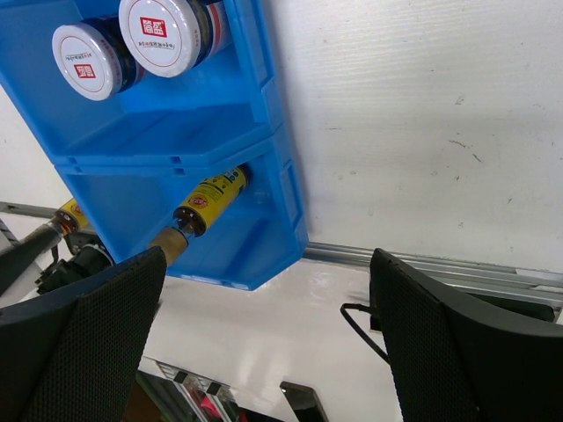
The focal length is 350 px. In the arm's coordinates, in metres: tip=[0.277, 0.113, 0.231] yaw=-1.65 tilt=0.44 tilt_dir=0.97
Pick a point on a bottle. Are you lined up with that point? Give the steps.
Bottle: at (94, 61)
Spot straight below the gripper: (368, 94)
Error right in the picture ≈ -0.205 m
Error up in the picture ≈ 0.032 m
Picture right, in the arm's axes = (cos(yaw), sin(yaw)) = (cos(-1.65), sin(-1.65)) = (-0.079, -0.997)
Picture up, in the arm's axes = (-sin(yaw), cos(yaw)) = (0.997, -0.079)
Move = error right × picture right + error up × picture up = -0.205 × (-0.079, -0.997) + 0.032 × (0.997, -0.079) = (0.048, 0.202) m
Target = tip + move = (0.277, 0.113) + (0.048, 0.202) = (0.325, 0.315) m
Distance to move = √(0.048² + 0.202²) = 0.208 m
Lined up (within 0.02 m)? 0.208 ≥ 0.02, so no
